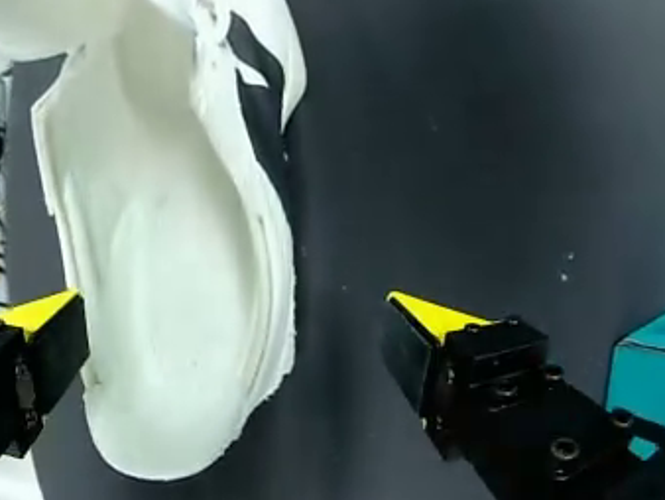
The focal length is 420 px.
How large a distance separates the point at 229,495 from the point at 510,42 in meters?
0.338

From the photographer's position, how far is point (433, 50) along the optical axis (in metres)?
0.235

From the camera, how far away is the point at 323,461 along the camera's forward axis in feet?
0.741

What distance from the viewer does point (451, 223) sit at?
23.4 cm

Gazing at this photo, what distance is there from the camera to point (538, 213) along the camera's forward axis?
0.800 ft

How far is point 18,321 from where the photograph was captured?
0.255 ft

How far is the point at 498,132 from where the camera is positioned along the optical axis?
0.788 ft

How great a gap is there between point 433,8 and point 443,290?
0.176 meters

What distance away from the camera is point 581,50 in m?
0.254

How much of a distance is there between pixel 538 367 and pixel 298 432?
0.565 feet

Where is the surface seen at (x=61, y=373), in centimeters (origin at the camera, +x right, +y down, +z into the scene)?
(-6.7, 3.7, 9.0)

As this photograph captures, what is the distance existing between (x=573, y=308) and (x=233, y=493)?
0.785 feet

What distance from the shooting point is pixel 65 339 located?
0.301ft

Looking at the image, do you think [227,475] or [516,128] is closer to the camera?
[227,475]

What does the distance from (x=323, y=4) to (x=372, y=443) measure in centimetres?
26.6

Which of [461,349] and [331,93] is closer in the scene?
[461,349]

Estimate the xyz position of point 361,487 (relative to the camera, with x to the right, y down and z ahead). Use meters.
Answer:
(0.026, 0.148, 0.229)

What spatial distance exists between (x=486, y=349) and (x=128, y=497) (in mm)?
243

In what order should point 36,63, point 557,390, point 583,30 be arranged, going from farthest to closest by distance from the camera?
1. point 583,30
2. point 36,63
3. point 557,390

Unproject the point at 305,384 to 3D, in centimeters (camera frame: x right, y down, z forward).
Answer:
(-1.2, 7.5, 22.4)

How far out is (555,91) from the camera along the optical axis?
24.8cm

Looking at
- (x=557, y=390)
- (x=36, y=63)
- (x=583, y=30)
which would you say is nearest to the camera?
(x=557, y=390)
